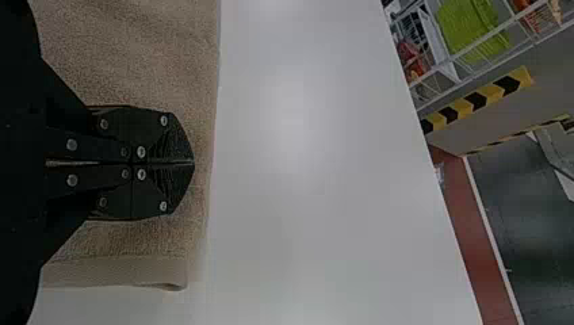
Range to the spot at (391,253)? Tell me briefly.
The camera is separated from the spot at (391,253) by 34.0 cm.
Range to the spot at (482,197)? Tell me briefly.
The camera is separated from the spot at (482,197) by 273.0 cm.
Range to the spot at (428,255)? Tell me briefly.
The camera is separated from the spot at (428,255) by 38.2 cm.
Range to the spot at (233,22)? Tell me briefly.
The camera is separated from the spot at (233,22) by 33.5 cm.
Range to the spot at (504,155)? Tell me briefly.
The camera is separated from the spot at (504,155) by 371.1 cm.
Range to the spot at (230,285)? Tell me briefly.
The camera is separated from the spot at (230,285) by 21.6 cm.
